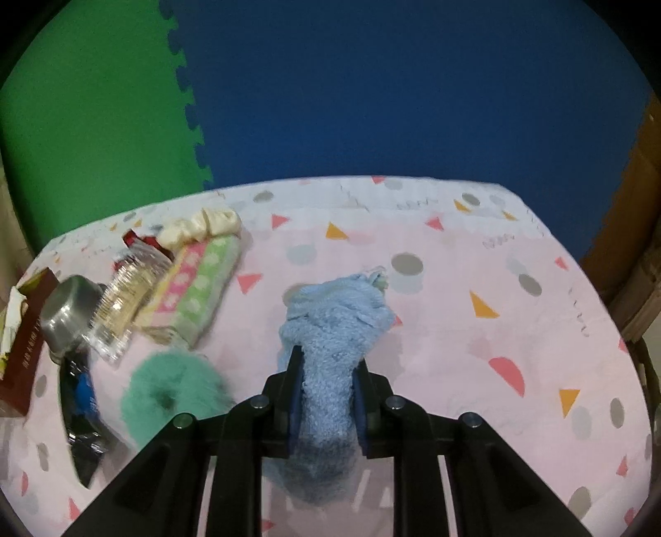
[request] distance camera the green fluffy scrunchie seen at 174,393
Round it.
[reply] 5in
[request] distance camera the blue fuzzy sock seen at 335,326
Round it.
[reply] 4in
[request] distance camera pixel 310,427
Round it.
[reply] 3in
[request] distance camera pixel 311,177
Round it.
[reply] 15in
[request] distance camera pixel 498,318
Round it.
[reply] 7in
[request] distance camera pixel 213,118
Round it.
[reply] 12in
